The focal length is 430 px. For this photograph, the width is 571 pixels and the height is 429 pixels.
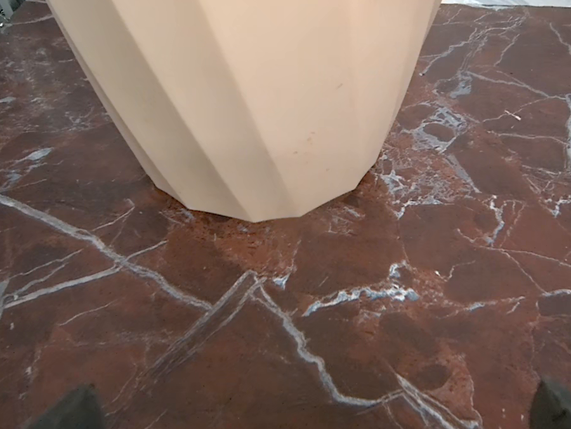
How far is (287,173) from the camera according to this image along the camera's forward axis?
7.62 inches

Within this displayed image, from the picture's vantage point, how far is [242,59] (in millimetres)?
136

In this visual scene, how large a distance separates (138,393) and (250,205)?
0.282 feet

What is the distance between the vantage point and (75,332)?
19.9 cm

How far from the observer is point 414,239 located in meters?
0.223

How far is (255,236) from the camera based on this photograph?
22.6 cm

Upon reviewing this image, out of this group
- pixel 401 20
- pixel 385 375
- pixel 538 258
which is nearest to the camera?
pixel 401 20

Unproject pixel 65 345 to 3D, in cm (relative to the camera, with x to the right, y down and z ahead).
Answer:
(-9.3, 5.0, 19.6)

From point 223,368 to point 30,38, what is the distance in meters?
0.301

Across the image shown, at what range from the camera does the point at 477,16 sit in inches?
14.30

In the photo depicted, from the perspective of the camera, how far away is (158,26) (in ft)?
0.426

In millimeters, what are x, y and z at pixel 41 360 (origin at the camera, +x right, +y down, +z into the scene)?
(-100, 55, 193)

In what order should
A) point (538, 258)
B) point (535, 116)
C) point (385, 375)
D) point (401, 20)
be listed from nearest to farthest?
point (401, 20) < point (385, 375) < point (538, 258) < point (535, 116)

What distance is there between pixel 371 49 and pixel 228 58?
0.172 feet

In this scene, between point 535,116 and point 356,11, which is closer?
point 356,11

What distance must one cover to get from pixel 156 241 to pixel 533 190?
0.214m

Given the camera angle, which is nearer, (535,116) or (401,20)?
(401,20)

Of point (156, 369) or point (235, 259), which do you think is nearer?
point (156, 369)

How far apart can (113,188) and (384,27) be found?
6.84 inches

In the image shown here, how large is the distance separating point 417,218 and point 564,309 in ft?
0.259

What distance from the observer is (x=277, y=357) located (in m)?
0.191

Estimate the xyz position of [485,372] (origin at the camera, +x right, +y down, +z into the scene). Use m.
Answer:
(0.086, 0.062, 0.184)

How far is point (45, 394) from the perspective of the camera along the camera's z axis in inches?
7.27
